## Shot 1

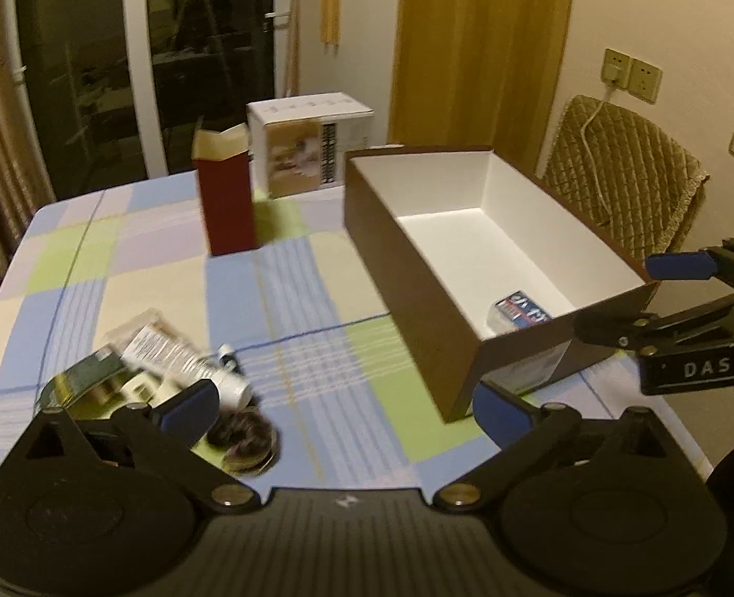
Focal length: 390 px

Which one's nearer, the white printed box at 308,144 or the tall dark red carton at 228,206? the tall dark red carton
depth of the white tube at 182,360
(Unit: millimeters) ~330 mm
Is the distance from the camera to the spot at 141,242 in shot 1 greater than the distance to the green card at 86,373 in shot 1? yep
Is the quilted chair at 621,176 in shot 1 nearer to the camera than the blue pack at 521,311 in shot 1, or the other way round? the blue pack
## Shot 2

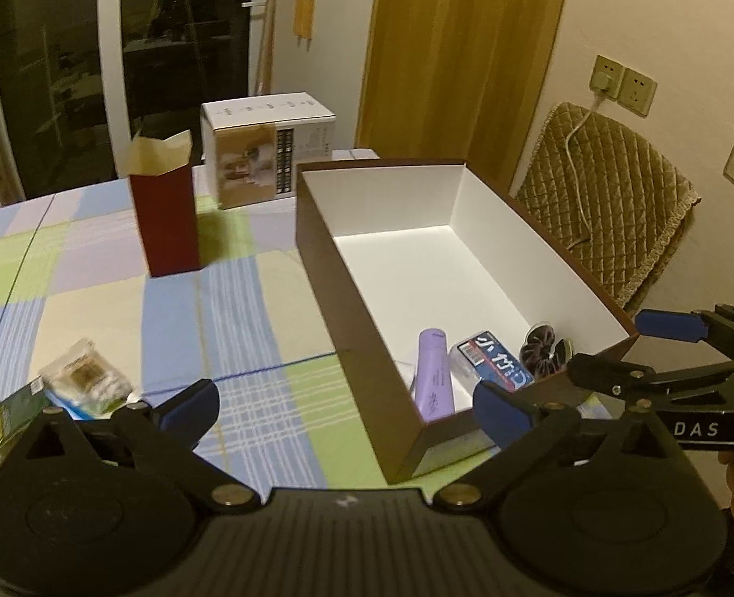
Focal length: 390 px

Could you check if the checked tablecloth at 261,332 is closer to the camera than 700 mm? yep
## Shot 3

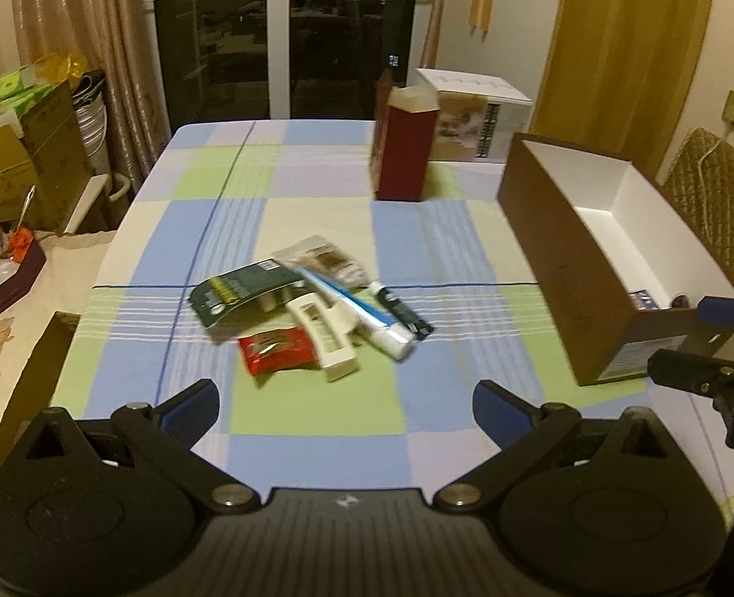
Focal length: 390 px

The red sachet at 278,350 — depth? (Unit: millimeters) ~332 mm
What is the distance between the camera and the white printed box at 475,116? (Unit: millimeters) ~582 mm
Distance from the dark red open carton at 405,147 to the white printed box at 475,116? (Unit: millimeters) ~200 mm
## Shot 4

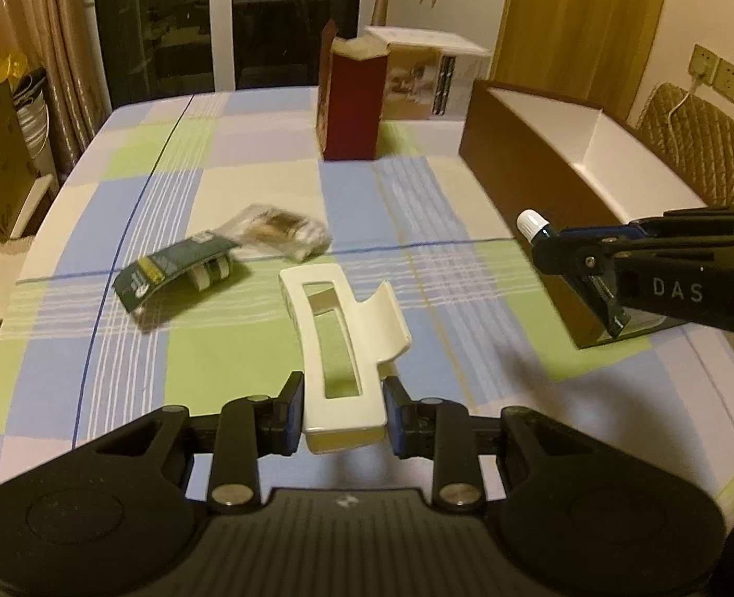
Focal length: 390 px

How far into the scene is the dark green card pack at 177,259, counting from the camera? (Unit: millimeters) ~304 mm
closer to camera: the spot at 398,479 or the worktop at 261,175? the spot at 398,479
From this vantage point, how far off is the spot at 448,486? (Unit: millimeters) ~65 mm
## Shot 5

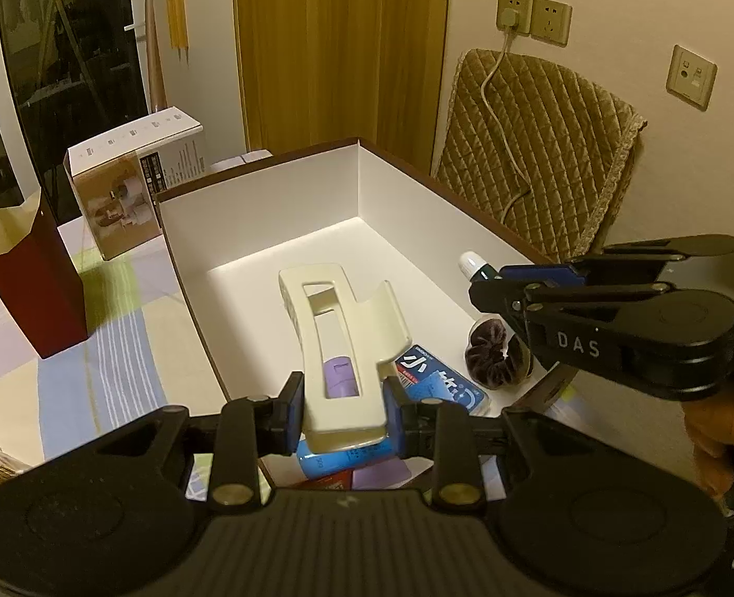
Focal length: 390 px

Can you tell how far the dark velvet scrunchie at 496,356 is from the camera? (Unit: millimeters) ~321 mm
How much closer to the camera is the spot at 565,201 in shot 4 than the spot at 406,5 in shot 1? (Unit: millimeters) 294 mm
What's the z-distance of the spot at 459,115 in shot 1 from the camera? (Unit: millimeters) ~829 mm
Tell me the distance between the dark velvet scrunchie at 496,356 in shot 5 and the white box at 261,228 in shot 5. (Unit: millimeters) ~291 mm
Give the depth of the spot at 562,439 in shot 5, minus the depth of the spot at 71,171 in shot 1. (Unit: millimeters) -1363 mm
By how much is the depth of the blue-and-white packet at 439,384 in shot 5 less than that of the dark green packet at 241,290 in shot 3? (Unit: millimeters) 74 mm
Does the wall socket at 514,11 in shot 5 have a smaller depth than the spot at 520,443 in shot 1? nope
